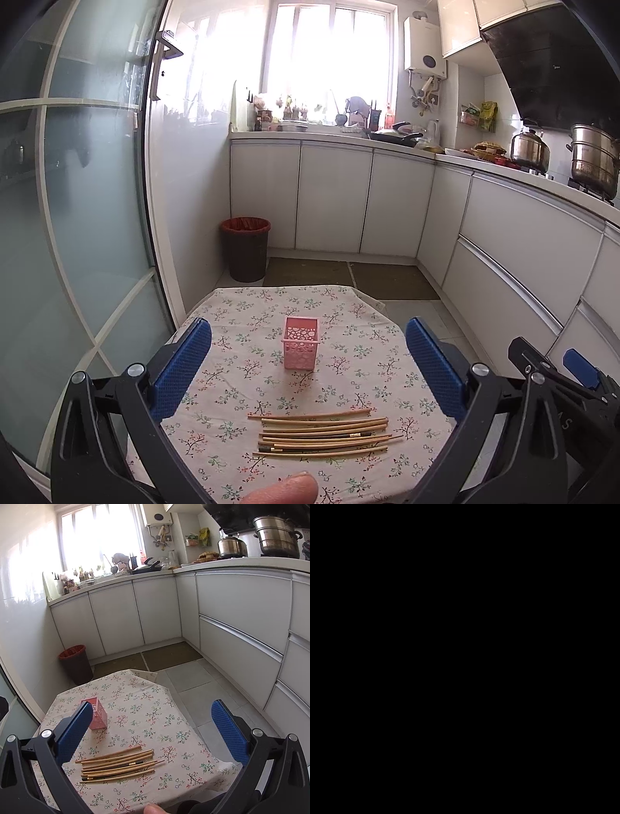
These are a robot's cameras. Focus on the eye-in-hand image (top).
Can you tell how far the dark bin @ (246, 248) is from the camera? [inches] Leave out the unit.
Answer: 46.5
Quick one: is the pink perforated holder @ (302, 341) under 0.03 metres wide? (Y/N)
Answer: N
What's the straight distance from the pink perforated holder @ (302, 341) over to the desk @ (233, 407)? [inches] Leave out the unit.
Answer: 7.9
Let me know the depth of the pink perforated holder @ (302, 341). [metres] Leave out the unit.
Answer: 0.455
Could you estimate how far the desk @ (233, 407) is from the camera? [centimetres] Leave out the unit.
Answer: 38.5
